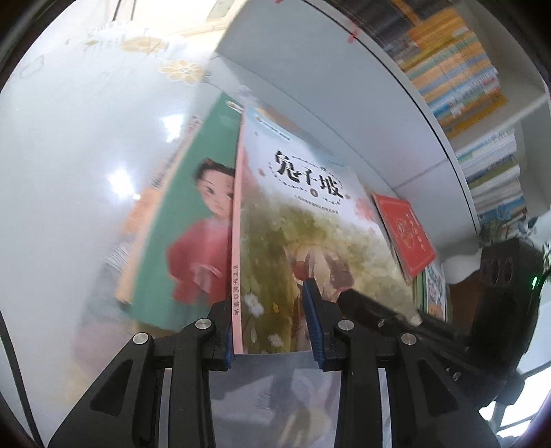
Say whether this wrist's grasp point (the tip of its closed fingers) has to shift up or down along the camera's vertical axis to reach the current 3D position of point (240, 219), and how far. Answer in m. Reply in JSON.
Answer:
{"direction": "up", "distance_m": 0.042}

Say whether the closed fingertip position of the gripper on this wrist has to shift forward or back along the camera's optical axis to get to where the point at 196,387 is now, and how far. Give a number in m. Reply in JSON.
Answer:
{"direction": "back", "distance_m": 0.083}

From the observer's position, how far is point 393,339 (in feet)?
0.219

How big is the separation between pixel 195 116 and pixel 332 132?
268 millimetres

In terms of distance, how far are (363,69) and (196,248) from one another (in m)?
0.359

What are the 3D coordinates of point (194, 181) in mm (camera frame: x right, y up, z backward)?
(-57, 35, -142)

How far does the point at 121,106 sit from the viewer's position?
0.471ft

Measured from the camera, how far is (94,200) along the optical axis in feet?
0.361

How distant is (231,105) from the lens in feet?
0.668

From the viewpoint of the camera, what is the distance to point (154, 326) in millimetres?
98

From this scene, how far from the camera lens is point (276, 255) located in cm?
13.7

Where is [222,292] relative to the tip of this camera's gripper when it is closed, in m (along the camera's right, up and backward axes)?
(-0.031, -0.004, 0.005)

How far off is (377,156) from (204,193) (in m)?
0.389

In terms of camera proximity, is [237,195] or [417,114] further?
[417,114]

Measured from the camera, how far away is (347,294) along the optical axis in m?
0.144

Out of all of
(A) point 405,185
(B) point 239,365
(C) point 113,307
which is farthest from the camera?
(A) point 405,185

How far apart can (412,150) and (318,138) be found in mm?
222

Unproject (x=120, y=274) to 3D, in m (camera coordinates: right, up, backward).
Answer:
(-0.096, -0.028, -0.106)

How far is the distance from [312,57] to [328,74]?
4.1cm

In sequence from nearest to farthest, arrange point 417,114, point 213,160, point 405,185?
point 213,160
point 417,114
point 405,185

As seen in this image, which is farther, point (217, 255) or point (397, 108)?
point (397, 108)

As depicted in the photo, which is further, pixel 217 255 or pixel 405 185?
pixel 405 185

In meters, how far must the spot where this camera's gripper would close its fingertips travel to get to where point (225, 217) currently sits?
0.057

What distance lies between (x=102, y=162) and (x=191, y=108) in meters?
0.115

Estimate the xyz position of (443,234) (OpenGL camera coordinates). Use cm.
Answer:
(55.4, -1.2, -52.3)

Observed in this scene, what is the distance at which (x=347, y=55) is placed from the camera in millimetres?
235

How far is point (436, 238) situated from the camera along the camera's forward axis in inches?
21.64
